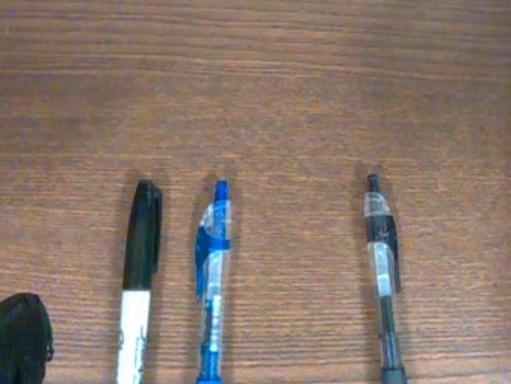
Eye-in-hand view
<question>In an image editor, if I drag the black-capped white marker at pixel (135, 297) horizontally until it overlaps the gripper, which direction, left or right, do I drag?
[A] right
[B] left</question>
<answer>A</answer>
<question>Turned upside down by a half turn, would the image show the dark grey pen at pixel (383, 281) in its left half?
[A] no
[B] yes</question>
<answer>B</answer>
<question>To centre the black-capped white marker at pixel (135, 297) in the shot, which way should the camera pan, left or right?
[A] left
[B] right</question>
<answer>A</answer>
